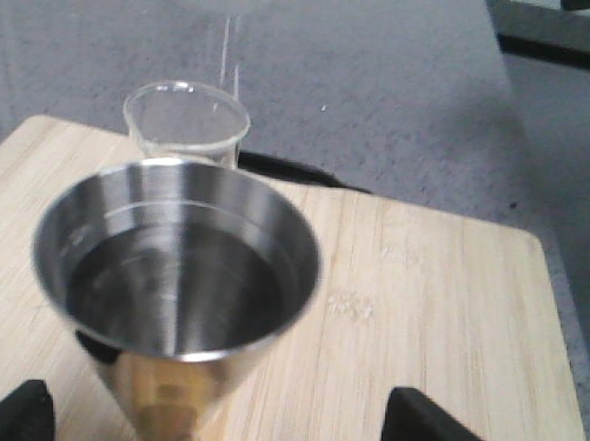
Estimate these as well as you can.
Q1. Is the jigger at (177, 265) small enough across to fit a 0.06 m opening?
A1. Yep.

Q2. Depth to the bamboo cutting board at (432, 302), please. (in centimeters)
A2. 25.4 cm.

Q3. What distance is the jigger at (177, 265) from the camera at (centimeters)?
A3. 11.4 cm.

